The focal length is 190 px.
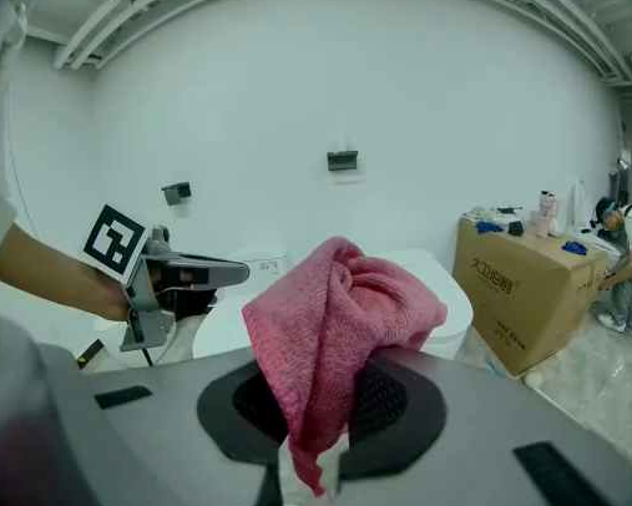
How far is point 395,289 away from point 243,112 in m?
1.300

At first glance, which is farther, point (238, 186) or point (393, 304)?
point (238, 186)

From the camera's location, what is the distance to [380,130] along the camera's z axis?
3.076ft

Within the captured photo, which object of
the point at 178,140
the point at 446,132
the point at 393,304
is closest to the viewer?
the point at 393,304

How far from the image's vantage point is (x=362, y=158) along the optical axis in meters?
1.012

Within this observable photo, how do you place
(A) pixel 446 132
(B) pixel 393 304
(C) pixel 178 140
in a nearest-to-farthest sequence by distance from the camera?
(B) pixel 393 304, (A) pixel 446 132, (C) pixel 178 140

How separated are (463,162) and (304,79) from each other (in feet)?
3.660

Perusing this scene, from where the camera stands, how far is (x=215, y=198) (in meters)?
1.153

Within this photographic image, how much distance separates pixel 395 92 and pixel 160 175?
165.6cm

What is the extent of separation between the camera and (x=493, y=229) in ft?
2.656

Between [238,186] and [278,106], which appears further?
[238,186]

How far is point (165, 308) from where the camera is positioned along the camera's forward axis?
0.197 meters

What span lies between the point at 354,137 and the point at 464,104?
0.795 metres

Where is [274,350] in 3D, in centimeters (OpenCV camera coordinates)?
(-1.7, 3.9, 7.1)

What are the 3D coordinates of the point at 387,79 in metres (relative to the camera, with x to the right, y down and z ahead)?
(0.400, -1.020, 0.812)

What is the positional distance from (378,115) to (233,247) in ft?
4.130

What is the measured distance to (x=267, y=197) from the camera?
113.6 centimetres

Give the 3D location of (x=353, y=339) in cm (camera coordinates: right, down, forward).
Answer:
(1.7, 4.0, 8.1)

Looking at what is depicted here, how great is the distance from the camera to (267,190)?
1.118 m

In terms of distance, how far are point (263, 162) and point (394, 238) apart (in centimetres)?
96.1

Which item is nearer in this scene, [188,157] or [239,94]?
[239,94]

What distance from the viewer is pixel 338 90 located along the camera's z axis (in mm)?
868

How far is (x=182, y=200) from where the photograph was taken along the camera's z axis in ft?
3.818
